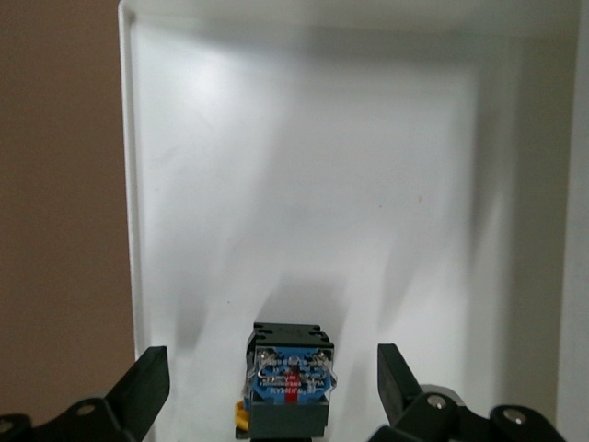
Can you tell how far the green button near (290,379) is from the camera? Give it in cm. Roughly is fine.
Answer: 14
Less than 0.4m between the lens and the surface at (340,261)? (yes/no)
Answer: yes
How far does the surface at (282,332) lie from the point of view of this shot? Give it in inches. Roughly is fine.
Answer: 6
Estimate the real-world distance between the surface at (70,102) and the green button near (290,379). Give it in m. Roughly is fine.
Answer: 0.21
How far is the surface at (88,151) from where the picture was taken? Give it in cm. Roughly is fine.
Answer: 22
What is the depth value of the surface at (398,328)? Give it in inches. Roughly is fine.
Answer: 7
